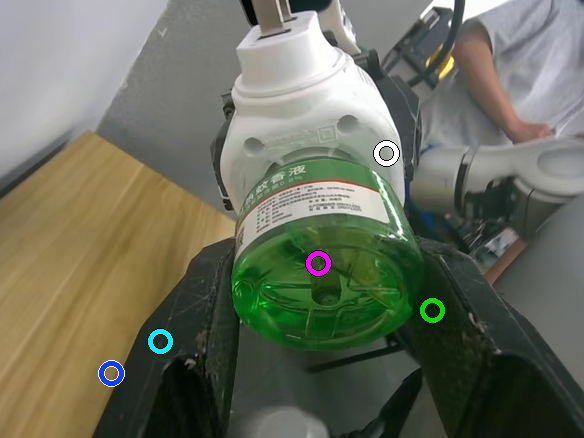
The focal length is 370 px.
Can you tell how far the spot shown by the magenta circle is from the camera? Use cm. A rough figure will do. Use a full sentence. The depth of the spot shown by the magenta circle is 7 centimeters.
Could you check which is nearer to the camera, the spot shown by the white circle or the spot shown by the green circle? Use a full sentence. From the camera's viewpoint, the closer of the spot shown by the white circle and the spot shown by the green circle is the spot shown by the green circle.
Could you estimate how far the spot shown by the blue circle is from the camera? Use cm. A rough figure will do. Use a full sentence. The spot shown by the blue circle has a depth from the camera of 29 centimeters.
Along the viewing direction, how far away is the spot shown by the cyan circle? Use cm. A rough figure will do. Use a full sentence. The camera is separated from the spot shown by the cyan circle by 6 centimeters.
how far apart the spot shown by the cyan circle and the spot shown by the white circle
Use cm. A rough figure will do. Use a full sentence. The actual distance between the spot shown by the cyan circle and the spot shown by the white circle is close to 7 centimeters.
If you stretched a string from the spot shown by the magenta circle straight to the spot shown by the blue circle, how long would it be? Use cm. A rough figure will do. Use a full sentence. The segment joining the spot shown by the magenta circle and the spot shown by the blue circle has a length of 28 centimeters.
